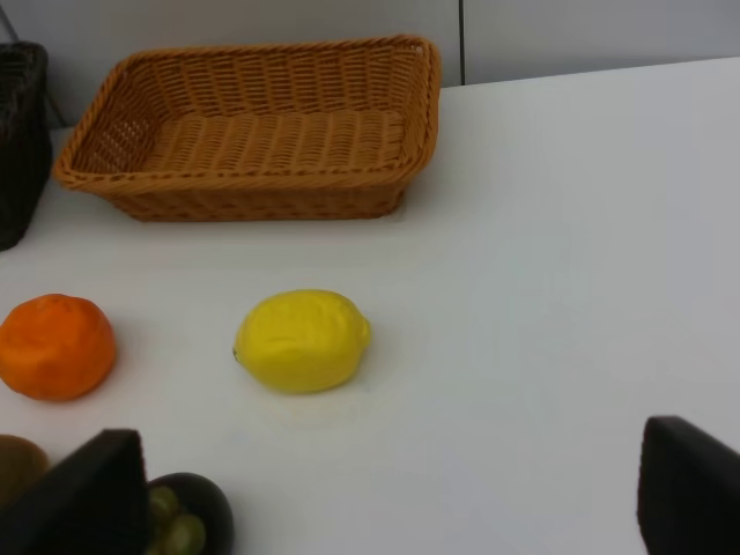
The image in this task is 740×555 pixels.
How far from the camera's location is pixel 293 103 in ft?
2.171

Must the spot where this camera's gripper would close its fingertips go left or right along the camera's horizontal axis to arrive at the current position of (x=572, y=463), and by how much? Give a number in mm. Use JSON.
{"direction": "right", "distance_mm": 111}

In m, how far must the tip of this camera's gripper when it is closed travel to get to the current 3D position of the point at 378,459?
0.303

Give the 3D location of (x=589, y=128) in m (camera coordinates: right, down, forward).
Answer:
(0.190, -0.131, 0.600)

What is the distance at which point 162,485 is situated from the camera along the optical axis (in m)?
0.369

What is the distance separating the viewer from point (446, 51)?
0.698 m

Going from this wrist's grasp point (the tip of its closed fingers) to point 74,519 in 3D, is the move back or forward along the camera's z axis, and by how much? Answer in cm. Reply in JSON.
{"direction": "back", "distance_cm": 2.5}

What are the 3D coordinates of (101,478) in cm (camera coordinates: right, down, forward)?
(-3.9, 2.8, 10.2)

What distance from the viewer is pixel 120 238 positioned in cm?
57.9

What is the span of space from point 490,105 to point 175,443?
1.334 ft

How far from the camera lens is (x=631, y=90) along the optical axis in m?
0.631

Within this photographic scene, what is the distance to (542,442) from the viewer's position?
40.6 cm

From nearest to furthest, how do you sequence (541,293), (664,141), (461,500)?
(461,500) → (541,293) → (664,141)

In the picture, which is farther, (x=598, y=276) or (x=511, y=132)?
(x=511, y=132)

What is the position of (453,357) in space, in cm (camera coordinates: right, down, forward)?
(5.6, 4.9, 45.5)

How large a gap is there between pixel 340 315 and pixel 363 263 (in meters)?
0.097

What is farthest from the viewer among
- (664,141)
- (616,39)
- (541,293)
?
(616,39)

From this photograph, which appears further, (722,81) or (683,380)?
(722,81)

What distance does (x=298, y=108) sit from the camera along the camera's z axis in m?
0.663

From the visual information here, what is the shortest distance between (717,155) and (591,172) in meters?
0.098

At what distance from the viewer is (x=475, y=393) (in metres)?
0.435

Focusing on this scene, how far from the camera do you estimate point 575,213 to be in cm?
53.1

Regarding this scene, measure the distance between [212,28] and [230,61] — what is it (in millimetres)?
62

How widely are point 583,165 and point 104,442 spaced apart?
1.705 feet

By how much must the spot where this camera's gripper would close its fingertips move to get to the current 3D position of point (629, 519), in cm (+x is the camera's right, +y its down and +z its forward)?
(13.3, 9.4, 25.1)

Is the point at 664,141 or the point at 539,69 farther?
the point at 539,69

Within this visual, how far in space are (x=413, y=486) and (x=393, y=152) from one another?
1.018 ft
